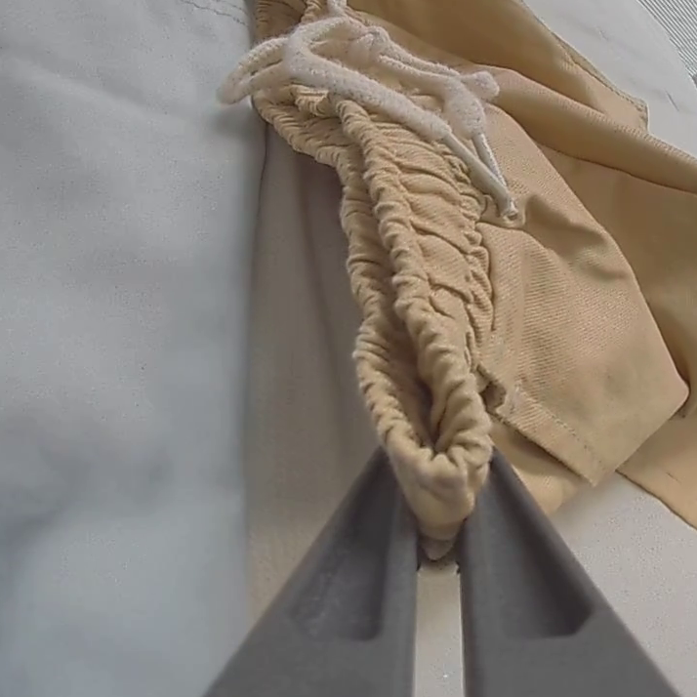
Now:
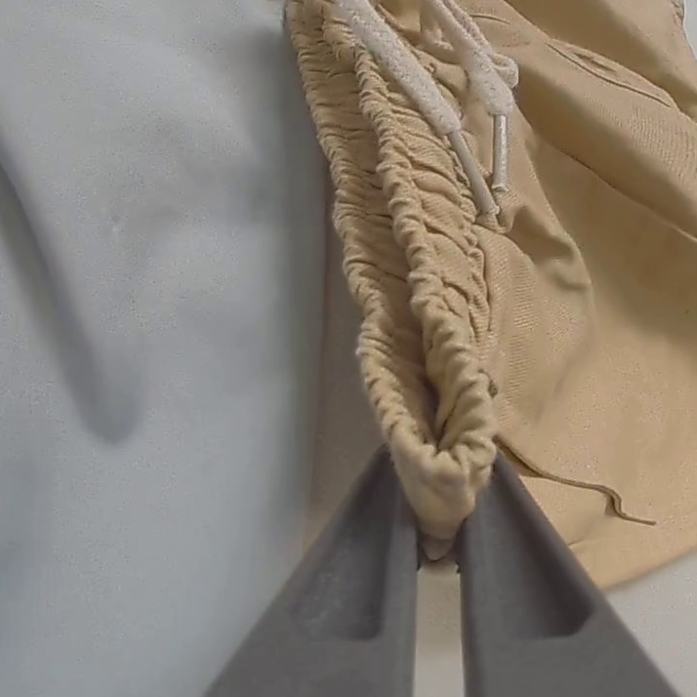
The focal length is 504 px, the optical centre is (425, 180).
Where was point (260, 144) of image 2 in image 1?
[151, 411]
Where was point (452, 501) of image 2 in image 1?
on the gripper
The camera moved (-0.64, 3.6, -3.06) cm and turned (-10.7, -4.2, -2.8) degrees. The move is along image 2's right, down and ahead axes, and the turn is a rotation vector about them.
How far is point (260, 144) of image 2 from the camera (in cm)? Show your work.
In image 1: (151, 411)
Lens distortion: too large to triangulate
Estimated depth ~ 13.1 cm
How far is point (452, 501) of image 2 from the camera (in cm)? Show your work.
In image 1: it moves with the camera, so can't triangulate
Estimated depth ~ 6.2 cm
